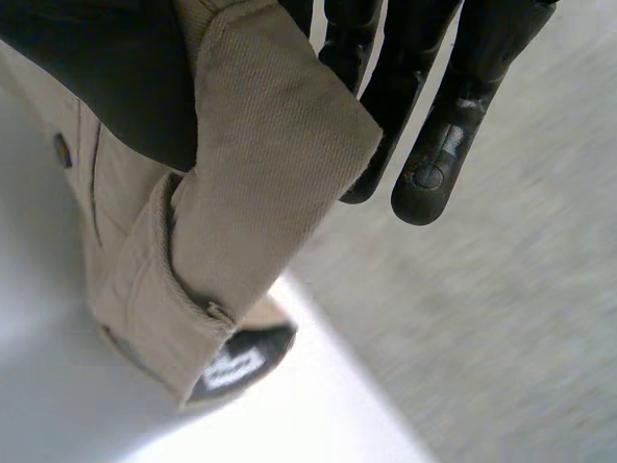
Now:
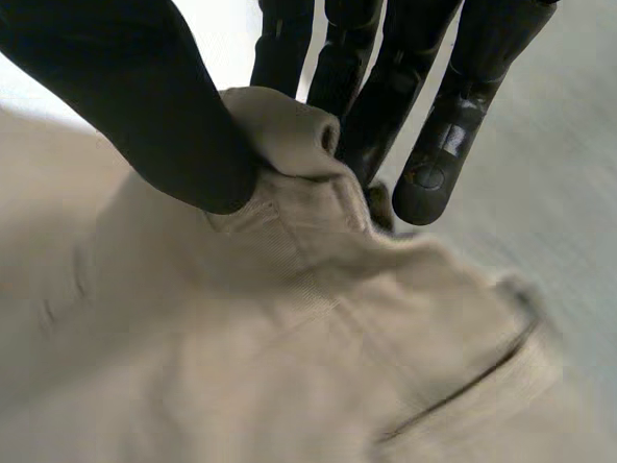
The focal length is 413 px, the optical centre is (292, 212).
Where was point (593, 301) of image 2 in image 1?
[382, 222]
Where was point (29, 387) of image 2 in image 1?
out of view
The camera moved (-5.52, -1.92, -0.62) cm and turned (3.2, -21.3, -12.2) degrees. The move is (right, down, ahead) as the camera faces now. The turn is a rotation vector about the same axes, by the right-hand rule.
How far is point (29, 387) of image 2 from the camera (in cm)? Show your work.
Same point in image 1: out of view, so can't triangulate
Depth by eye ≈ 23.4 cm
